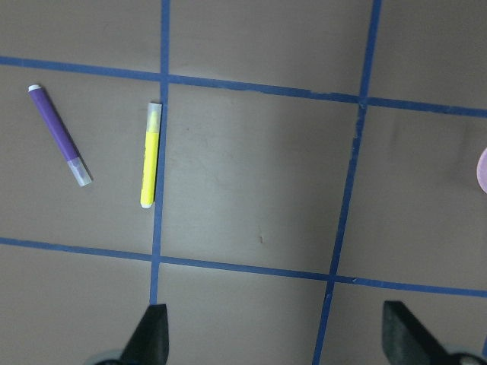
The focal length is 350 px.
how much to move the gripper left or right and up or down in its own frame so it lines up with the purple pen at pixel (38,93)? Left by 261mm, up by 135mm.
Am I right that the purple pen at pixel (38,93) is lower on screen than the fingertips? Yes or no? No.
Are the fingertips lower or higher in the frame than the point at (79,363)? Higher.
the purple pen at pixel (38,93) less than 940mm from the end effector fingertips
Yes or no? Yes.
